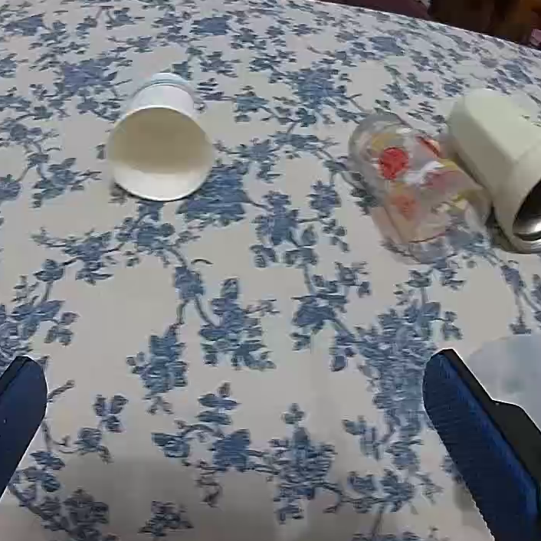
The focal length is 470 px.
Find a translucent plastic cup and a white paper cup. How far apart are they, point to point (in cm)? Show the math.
Translucent plastic cup: pixel (521, 388), depth ≈ 24.2 cm
White paper cup: pixel (161, 149), depth ≈ 30.2 cm
Gap in the image plane ≈ 27.2 cm
Depth gap = 30.2 − 24.2 = 6.0 cm
Distance = √(gap in the image plane² + depth gap²) = √(27.2² + 6.0²) = 27.9 cm
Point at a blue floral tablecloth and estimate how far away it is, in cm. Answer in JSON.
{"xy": [161, 319], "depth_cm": 25.8}
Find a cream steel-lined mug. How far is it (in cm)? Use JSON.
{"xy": [521, 172], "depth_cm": 29.1}
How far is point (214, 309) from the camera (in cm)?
26.6
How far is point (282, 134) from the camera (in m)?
0.40
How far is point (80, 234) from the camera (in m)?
0.29
